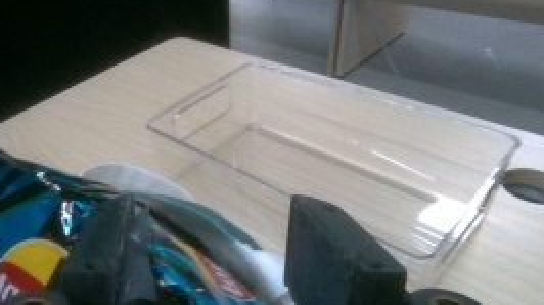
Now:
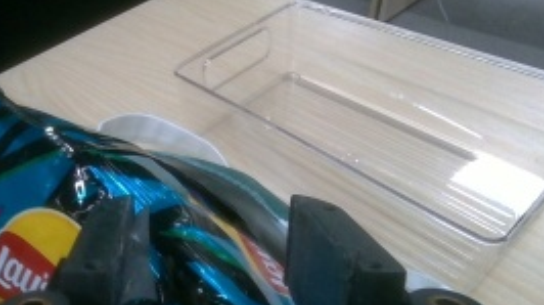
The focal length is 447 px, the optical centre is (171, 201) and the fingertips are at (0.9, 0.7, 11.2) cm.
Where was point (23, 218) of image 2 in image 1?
[18, 248]
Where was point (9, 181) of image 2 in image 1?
[5, 219]
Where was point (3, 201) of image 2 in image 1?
[0, 236]
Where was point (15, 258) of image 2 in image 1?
[11, 284]
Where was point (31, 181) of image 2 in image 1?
[25, 218]
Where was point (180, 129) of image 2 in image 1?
[154, 176]
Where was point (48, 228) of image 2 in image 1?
[40, 255]
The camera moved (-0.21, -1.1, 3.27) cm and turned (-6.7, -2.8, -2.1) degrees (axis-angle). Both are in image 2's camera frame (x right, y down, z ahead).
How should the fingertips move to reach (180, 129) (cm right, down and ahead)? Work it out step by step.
In image 1: (154, 176)
Lens distortion: small
Without the rotation = (154, 176) rotated by (6.7, 2.8, 2.1) degrees = (178, 123)
Disparity in y = 123 - 129 = -6 px, too small to triangulate
Estimated depth: about 34.3 cm
Right of the camera = (x - centre x) * depth / focal length = (180 - 171) * 34.3 / 447 = 0.7 cm
Down from the camera = (y - centre y) * depth / focal length = (129 - 201) * 34.3 / 447 = -5.5 cm
Offset = (right, down, depth) - fingertips = (0.7, -5.5, 34.3) - (0.9, 0.7, 11.2) = (-0.2, -6.2, 23.1) cm
Is that point where the fingertips would close? no
